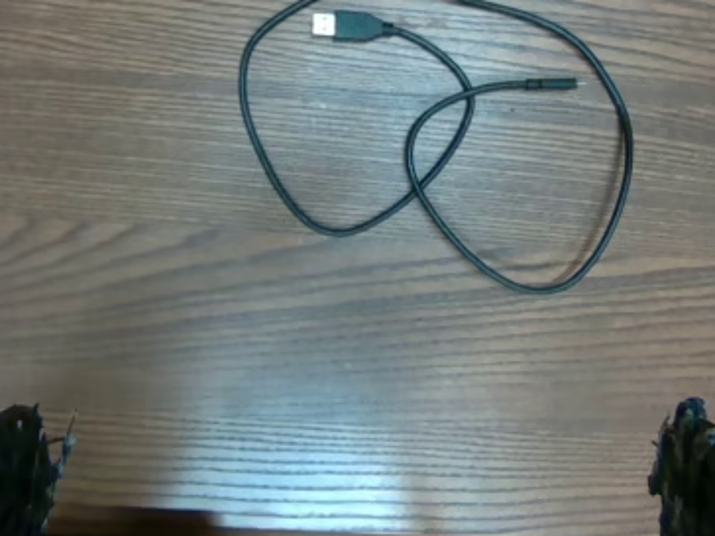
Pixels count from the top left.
1. What's the fingertip-to-target distance if the target is the USB plug? Tell me briefly.
Distance from the fingertips to the USB plug: 0.316 meters.
